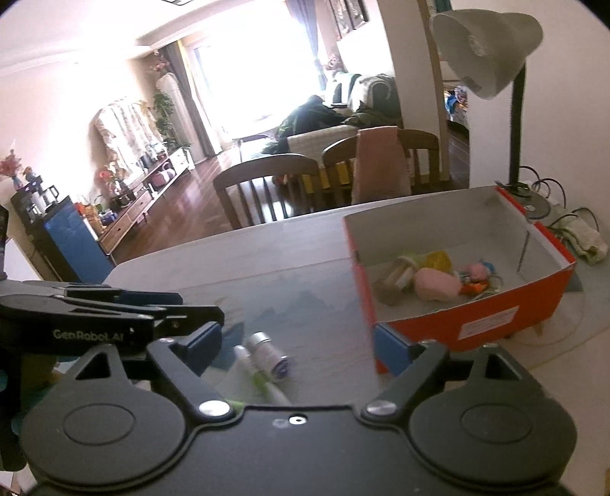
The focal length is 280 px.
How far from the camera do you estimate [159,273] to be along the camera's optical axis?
64.2cm

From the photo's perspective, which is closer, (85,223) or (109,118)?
(85,223)

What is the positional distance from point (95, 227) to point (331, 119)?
2313 millimetres

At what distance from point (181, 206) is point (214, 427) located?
3572 millimetres

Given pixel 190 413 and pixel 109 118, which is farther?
pixel 109 118

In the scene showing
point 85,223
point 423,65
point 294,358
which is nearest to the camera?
point 294,358

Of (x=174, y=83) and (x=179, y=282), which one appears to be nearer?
(x=179, y=282)

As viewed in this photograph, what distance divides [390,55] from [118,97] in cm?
336.2

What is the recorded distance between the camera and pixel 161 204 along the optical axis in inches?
134.72

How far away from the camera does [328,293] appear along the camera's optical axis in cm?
45.3

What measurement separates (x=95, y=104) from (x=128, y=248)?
1.883m

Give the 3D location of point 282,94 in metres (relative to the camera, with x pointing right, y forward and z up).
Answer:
(-0.259, 3.927, 2.600)

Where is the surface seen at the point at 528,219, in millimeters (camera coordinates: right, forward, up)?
(328, 308, 58)

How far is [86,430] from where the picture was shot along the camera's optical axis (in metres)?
0.039

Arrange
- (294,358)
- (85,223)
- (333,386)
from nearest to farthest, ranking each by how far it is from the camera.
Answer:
1. (333,386)
2. (294,358)
3. (85,223)

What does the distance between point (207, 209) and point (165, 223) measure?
0.565 meters

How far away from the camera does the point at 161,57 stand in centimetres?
325.0

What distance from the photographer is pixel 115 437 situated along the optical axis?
1.58 inches

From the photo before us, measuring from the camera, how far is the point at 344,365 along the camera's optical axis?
346 millimetres

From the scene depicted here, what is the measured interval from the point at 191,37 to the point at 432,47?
12.590 ft

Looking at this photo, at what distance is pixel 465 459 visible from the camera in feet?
0.120

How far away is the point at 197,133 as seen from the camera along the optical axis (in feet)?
13.641

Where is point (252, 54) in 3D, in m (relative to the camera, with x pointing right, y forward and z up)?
(-0.706, 3.517, 3.158)
